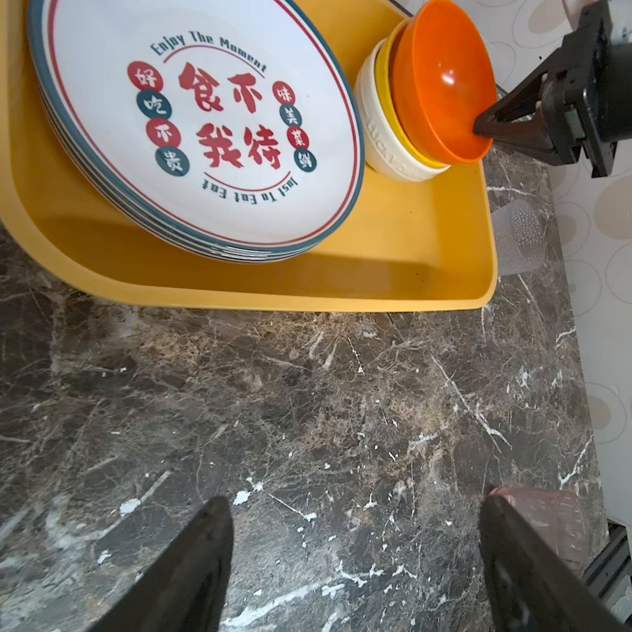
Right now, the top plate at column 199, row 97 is 24.7cm from the gripper tips.
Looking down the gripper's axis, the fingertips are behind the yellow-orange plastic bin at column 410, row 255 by 29.8cm.
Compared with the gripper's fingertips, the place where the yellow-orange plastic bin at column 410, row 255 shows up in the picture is higher.
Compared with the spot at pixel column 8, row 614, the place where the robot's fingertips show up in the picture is higher.
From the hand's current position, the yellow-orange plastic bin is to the right.
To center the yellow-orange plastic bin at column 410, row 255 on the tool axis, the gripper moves 6.3cm right and 2.6cm down.
